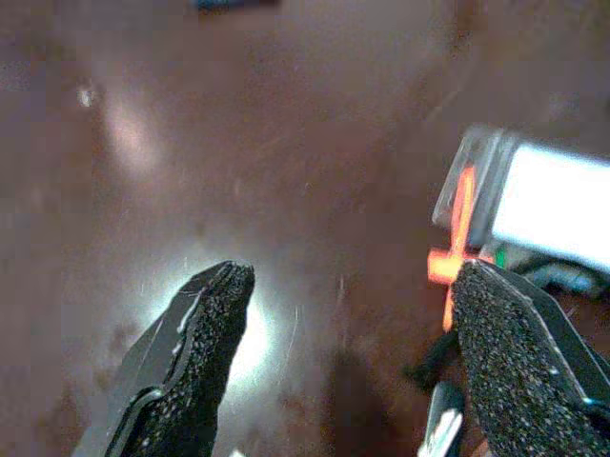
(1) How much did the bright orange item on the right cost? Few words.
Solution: Can't tell from a photo.
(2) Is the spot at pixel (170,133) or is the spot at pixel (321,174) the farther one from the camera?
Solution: The spot at pixel (170,133)
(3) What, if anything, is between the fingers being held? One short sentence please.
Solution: Nothing is being held between the fingers.
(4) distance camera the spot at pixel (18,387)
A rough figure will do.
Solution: Approx. 17 centimeters
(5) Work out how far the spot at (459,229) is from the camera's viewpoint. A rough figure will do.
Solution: Approx. 16 centimeters
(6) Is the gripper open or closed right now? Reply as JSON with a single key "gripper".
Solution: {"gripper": "open"}
